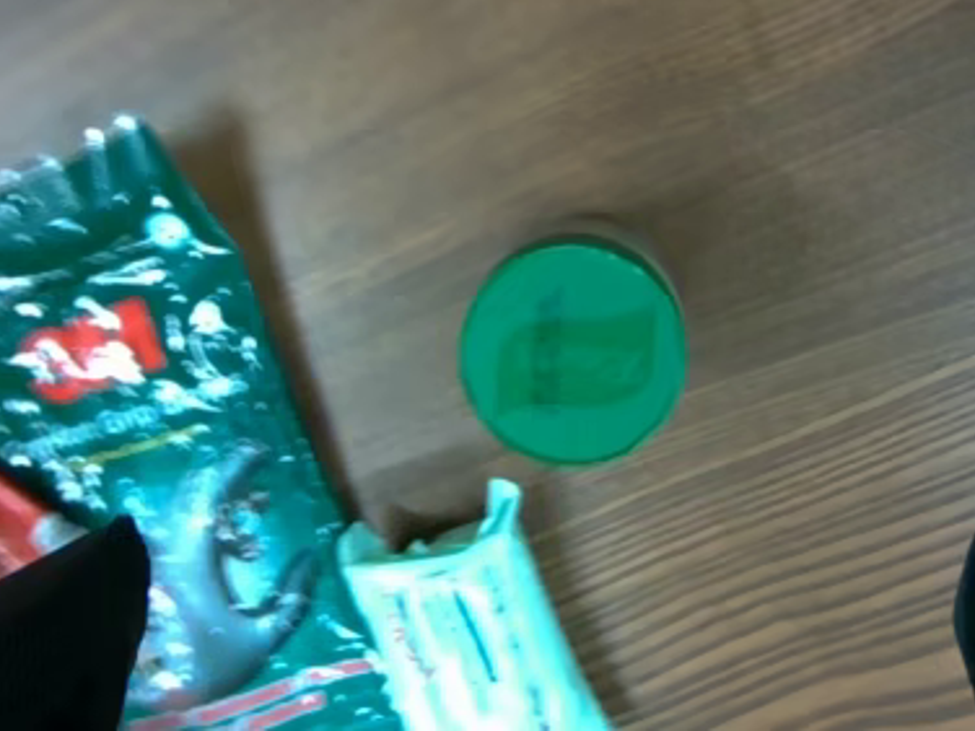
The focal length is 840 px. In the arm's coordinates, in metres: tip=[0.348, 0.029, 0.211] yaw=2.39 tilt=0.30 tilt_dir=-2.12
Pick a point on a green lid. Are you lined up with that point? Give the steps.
Green lid: at (574, 338)
Spot straight below the gripper: (587, 318)
Gap right in the picture ≈ -0.004 m
Gap up in the picture ≈ -0.006 m
Picture right, in the arm's axes = (cos(yaw), sin(yaw)) = (cos(2.39), sin(2.39)) = (-0.731, 0.683)
Picture up, in the arm's axes = (-sin(yaw), cos(yaw)) = (-0.683, -0.731)
Move = gap right · picture right + gap up · picture up = -0.004 · (-0.731, 0.683) + (-0.006) · (-0.683, -0.731) = (0.007, 0.002) m
New position = tip + move = (0.348, 0.029) + (0.007, 0.002) = (0.355, 0.031) m
Length of the move = √(0.007² + 0.002²) = 0.007 m
Lined up (within 0.02 m)? 0.007 < 0.02, so yes
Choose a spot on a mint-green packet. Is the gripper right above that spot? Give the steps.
Mint-green packet: at (68, 263)
Spot straight below the gripper: (587, 318)
Gap right in the picture ≈ -0.204 m
Gap up in the picture ≈ 0.003 m
Picture right, in the arm's axes = (cos(yaw), sin(yaw)) = (cos(2.39), sin(2.39)) = (-0.731, 0.683)
Picture up, in the arm's axes = (-sin(yaw), cos(yaw)) = (-0.683, -0.731)
Move = gap right · picture right + gap up · picture up = -0.204 · (-0.731, 0.683) + 0.003 · (-0.683, -0.731) = (0.147, -0.142) m
New position = tip + move = (0.348, 0.029) + (0.147, -0.142) = (0.495, -0.113) m
Length of the move = √(0.147² + (-0.142)²) = 0.204 m
Lined up (within 0.02 m)? 0.204 ≥ 0.02, so no
